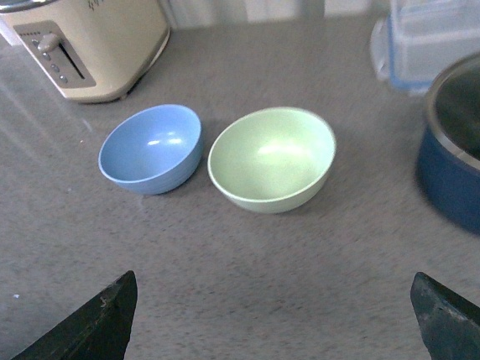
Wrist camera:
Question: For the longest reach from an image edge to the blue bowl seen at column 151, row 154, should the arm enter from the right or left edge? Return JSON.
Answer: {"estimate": "right"}

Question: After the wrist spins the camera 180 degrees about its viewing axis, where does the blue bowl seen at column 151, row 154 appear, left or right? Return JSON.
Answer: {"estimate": "right"}

